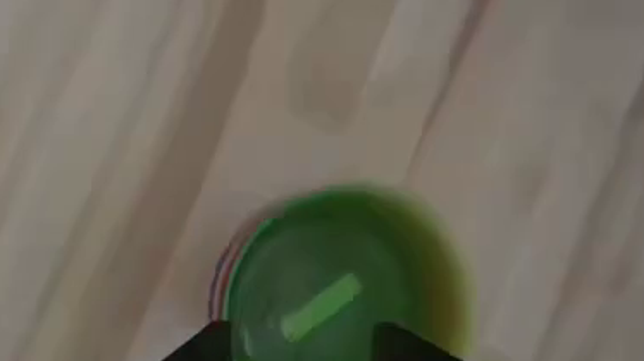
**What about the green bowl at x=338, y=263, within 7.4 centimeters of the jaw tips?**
No.

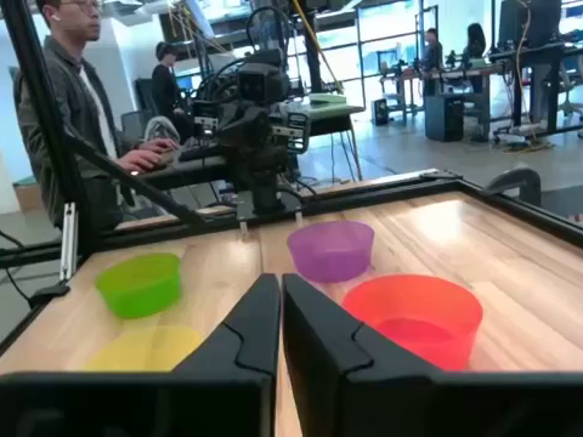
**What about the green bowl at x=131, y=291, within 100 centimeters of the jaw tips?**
Yes.

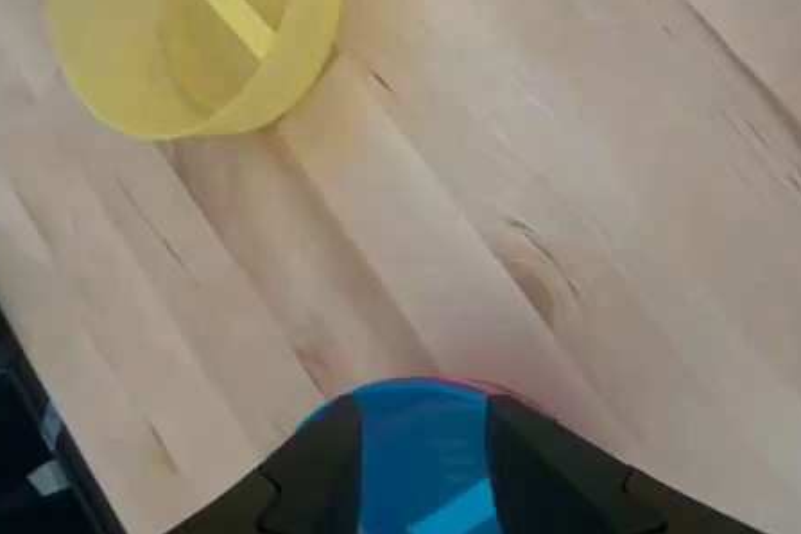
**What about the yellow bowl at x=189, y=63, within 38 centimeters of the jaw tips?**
Yes.

